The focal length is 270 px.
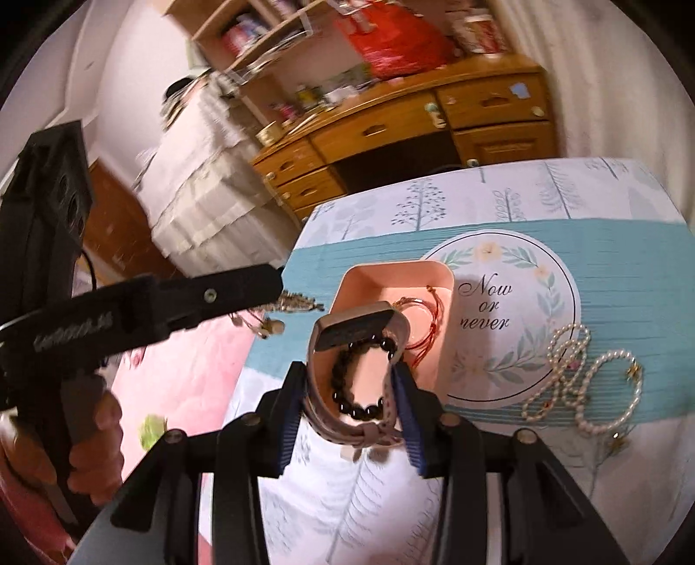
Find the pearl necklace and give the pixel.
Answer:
(580, 407)

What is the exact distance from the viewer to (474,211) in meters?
0.310

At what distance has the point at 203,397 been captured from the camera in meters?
0.615

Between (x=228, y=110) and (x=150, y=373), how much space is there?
4.184ft

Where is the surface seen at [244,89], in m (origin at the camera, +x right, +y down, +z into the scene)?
(-0.500, -1.011, 0.909)

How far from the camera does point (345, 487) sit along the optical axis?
0.210 m

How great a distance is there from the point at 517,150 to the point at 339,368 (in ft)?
2.772

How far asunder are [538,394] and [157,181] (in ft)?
7.305

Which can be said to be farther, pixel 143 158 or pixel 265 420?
pixel 143 158

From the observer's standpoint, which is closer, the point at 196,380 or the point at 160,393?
the point at 196,380

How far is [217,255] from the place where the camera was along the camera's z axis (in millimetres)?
1629

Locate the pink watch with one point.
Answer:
[356, 343]

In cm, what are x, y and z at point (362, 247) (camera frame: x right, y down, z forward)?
(2.1, -7.6, 38.7)

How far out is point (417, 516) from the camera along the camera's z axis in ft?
0.535

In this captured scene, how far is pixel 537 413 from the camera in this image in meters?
0.160

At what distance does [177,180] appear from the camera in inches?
50.43

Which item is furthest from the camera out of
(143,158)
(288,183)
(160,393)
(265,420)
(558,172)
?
(143,158)

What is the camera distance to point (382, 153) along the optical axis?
0.837 m

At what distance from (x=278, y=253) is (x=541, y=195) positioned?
1299 mm
